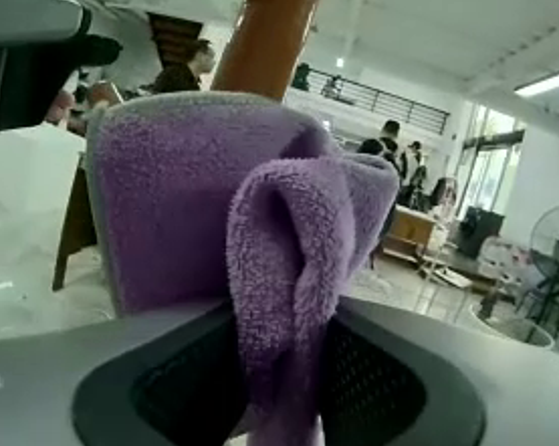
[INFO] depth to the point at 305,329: 9.9 centimetres
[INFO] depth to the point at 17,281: 135.5 centimetres
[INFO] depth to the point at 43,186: 208.3 centimetres
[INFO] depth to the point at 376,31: 310.1 centimetres
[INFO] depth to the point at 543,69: 228.1 centimetres
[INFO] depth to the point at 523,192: 403.9 centimetres
